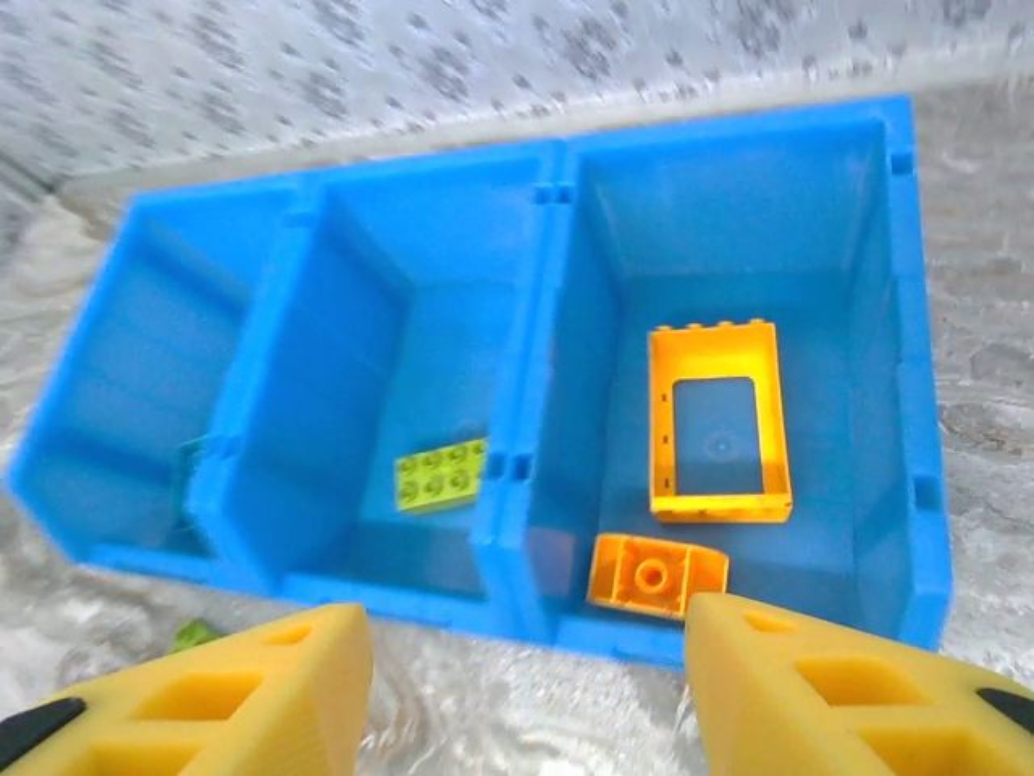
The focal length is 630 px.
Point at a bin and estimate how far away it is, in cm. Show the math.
Position in the image: (558, 149)
Opposite edges: (444, 153), (496, 637)
Apparent size = √((496 − 444)² + (637 − 153)²) = 487 px
Physical size ≈ 24.4 cm
Depth = focal length × physical size ÷ apparent size = 630 × 24.4 ÷ 487 = 31.6 cm
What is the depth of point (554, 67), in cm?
46.5
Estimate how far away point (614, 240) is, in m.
0.355
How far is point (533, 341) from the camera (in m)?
0.273
